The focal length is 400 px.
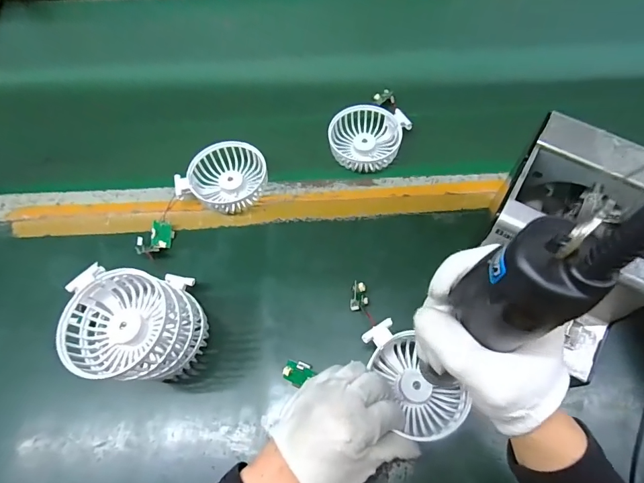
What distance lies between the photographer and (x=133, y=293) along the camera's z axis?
0.36 meters

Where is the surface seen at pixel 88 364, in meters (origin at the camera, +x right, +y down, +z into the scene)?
(-0.193, 0.104, 0.338)

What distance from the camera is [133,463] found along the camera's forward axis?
1.208 feet

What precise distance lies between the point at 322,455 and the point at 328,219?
0.26 meters

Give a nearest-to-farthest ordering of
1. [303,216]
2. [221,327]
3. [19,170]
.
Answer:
1. [221,327]
2. [303,216]
3. [19,170]

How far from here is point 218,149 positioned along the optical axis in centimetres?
49.3

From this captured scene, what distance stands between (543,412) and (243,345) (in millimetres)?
287

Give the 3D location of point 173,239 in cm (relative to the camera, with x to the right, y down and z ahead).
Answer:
(-17.0, -0.1, 47.1)

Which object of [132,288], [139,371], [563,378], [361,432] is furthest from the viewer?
[132,288]

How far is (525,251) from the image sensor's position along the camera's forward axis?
14.5 cm

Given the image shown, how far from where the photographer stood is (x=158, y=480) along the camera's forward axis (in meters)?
0.36

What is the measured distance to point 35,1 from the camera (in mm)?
694

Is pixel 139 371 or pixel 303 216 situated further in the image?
pixel 303 216

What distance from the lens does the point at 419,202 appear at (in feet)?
1.52

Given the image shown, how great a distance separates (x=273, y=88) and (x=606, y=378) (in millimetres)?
516

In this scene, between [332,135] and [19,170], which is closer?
[332,135]

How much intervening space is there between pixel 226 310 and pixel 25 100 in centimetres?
46.2

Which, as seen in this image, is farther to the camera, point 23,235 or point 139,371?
point 23,235

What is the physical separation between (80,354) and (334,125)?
36.3 centimetres

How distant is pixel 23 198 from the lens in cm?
50.9

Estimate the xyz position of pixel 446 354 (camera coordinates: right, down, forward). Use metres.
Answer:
(0.063, 0.058, 0.196)

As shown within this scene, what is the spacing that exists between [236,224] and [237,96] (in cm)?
18.8

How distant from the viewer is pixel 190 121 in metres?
0.54
